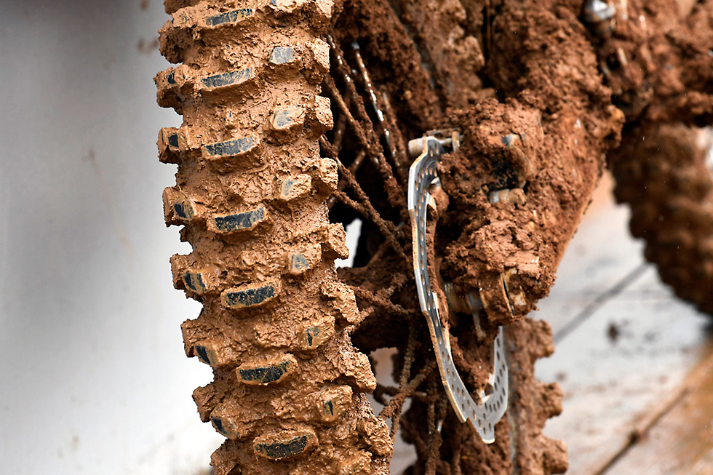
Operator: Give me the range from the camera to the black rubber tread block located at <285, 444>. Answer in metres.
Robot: 0.538 m or so.
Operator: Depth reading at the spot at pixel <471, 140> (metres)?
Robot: The camera is 0.644 m from the spot at pixel <471, 140>.
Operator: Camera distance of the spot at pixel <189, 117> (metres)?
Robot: I'd estimate 0.558 m.
